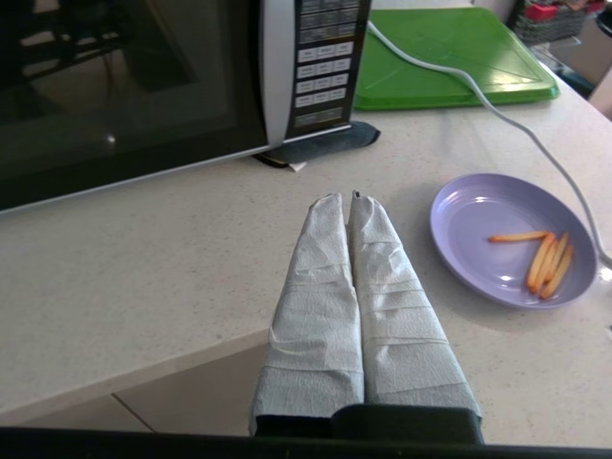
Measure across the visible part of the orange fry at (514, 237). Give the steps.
Actual span ≈ 7.4 cm
Edge pixels: (489, 240), (547, 234)
Apparent span = √((547 - 489)² + (240 - 234)²) = 58 px
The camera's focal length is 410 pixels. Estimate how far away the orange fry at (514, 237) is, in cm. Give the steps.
Distance = focal length × actual span / apparent span = 410 × 7.4 / 58 = 52.3 cm
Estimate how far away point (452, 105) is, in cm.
65.7
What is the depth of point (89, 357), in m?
0.39
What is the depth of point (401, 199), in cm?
54.0
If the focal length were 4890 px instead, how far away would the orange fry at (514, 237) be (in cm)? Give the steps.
Distance = focal length × actual span / apparent span = 4890 × 7.4 / 58 = 623.9 cm
